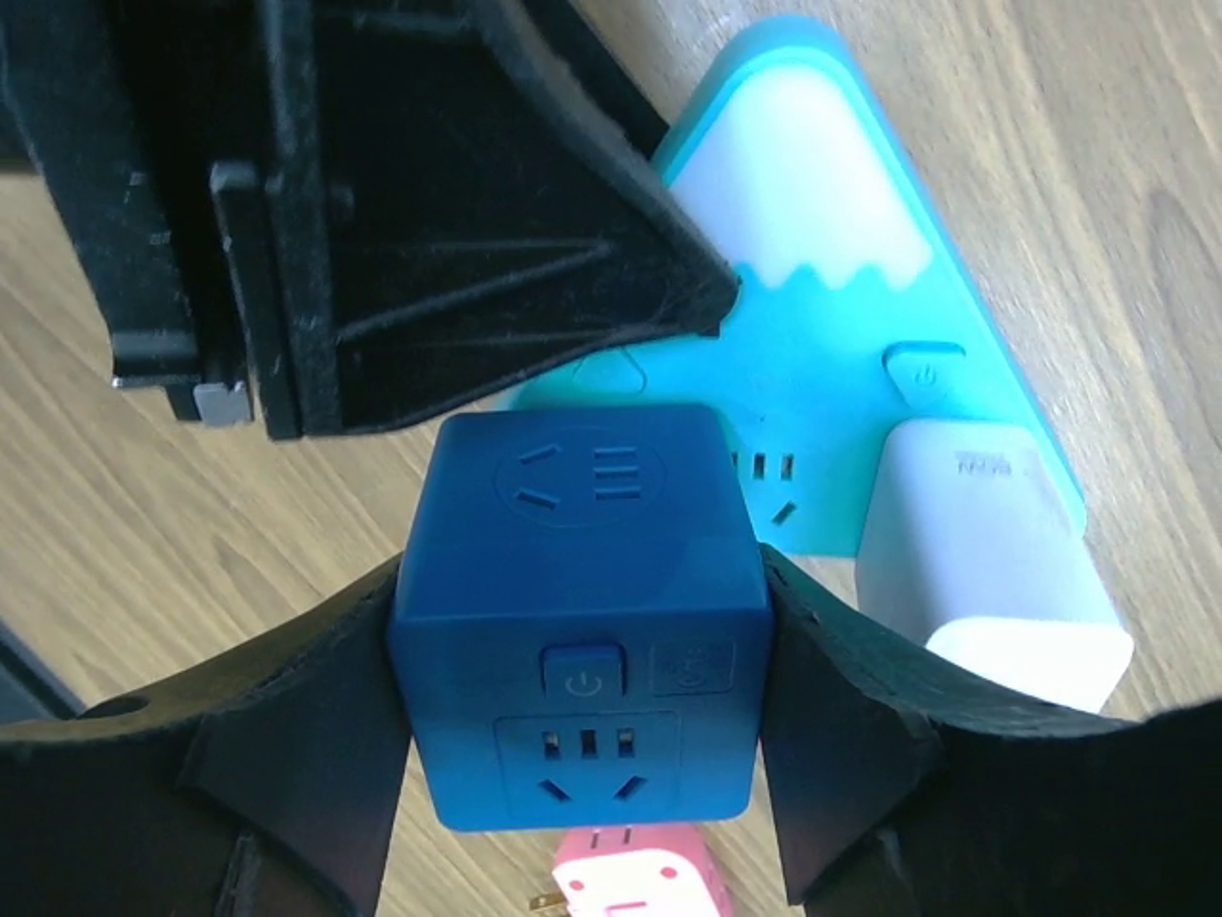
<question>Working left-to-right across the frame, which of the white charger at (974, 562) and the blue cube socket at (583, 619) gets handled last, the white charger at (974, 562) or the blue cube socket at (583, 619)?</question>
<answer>the white charger</answer>
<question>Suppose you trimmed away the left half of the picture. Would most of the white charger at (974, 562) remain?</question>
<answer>yes</answer>
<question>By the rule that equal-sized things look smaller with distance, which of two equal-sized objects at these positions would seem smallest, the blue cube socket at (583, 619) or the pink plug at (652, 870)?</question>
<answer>the pink plug</answer>
